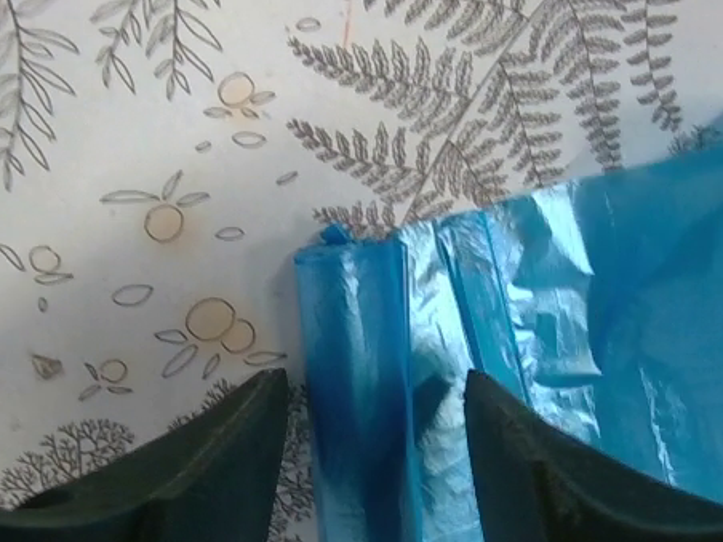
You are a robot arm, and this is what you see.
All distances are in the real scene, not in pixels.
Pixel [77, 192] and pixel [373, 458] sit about 8 centimeters from each other.
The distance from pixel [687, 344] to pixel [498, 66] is 8 centimeters.
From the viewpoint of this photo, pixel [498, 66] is 14 centimeters away.
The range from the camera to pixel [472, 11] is 14 centimeters.
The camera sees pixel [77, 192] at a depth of 13 centimeters.
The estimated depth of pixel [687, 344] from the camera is 16 centimeters.
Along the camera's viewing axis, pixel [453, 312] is 14 centimeters out.
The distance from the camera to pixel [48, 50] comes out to 13 centimeters.
